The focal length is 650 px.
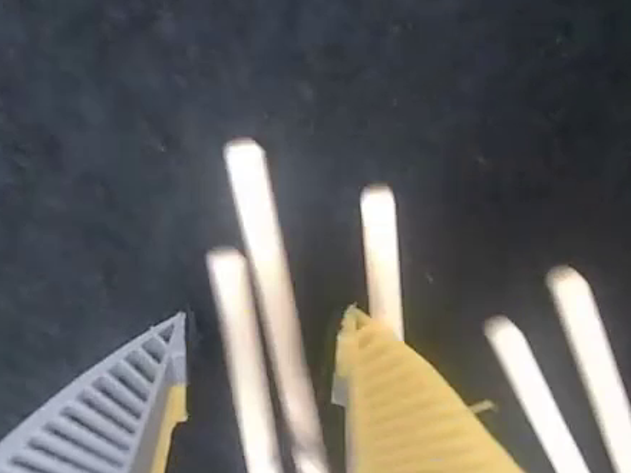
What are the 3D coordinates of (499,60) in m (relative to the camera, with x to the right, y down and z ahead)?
(0.029, -0.028, 0.107)

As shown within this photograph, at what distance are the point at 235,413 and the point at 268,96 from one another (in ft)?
0.208

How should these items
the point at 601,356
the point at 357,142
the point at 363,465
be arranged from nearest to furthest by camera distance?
the point at 363,465, the point at 357,142, the point at 601,356

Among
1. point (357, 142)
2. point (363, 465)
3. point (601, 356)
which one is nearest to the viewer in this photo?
point (363, 465)

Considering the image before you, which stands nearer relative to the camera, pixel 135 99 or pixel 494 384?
pixel 135 99

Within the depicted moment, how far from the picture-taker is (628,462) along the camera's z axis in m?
0.141

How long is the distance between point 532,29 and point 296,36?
0.037 meters

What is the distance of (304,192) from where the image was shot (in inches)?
4.44

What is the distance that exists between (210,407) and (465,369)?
51 mm

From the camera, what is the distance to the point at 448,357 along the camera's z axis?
0.128 metres

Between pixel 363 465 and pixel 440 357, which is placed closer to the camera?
pixel 363 465

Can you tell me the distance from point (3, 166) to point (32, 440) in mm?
46

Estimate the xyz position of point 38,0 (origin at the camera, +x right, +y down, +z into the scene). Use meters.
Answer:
(-0.042, -0.036, 0.097)

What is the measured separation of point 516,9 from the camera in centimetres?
10.5

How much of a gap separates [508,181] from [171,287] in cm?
6.2

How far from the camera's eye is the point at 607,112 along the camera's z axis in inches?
4.43

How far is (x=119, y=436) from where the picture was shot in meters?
0.093

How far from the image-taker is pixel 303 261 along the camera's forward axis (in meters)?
0.118

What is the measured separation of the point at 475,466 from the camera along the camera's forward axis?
89 millimetres

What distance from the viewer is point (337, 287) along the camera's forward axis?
4.74 inches

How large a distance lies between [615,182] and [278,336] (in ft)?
0.214

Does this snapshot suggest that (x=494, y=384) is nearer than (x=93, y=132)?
No

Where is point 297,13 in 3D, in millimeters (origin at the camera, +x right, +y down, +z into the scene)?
(-3, -34, 101)
